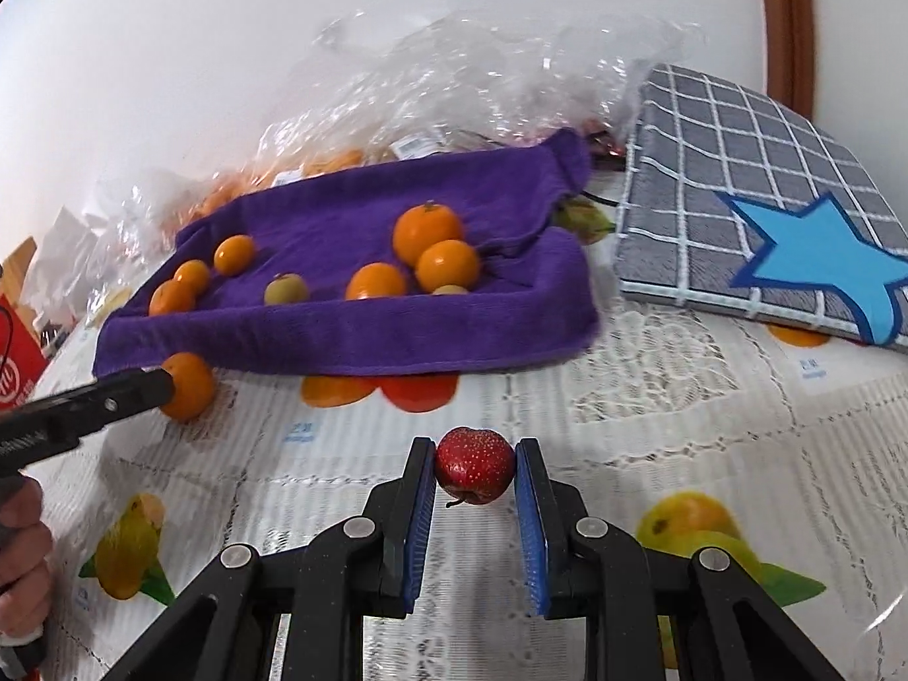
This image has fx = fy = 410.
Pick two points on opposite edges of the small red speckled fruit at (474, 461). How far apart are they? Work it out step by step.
True span ~ 2.2 cm
Endpoints: (470, 504), (478, 429)
Span in the image = sqrt((478 - 470)**2 + (504 - 429)**2) = 75 px
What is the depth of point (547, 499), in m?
0.087
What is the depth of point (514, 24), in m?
0.258
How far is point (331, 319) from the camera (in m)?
0.178
